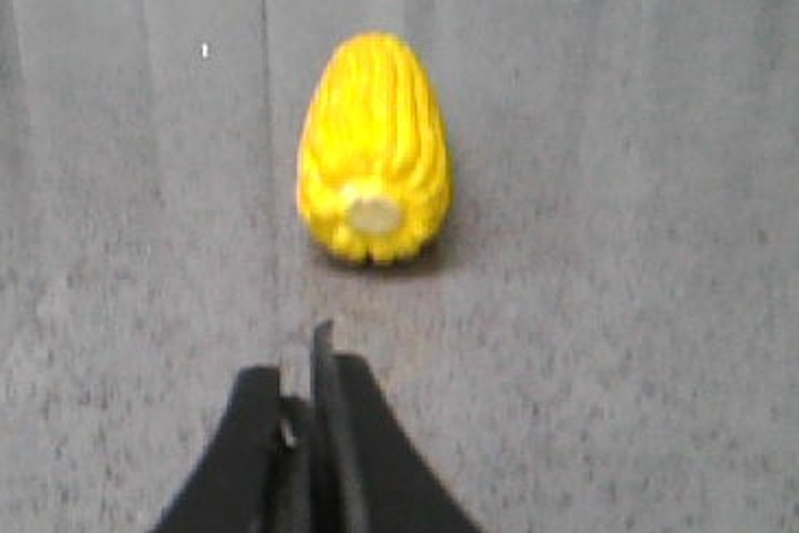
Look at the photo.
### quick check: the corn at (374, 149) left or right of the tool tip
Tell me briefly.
With respect to the fingers, the corn at (374, 149) is located on the right.

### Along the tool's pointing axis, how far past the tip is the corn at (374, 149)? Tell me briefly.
Looking down the gripper's axis, the fingertips are behind the corn at (374, 149) by 22.3 cm.

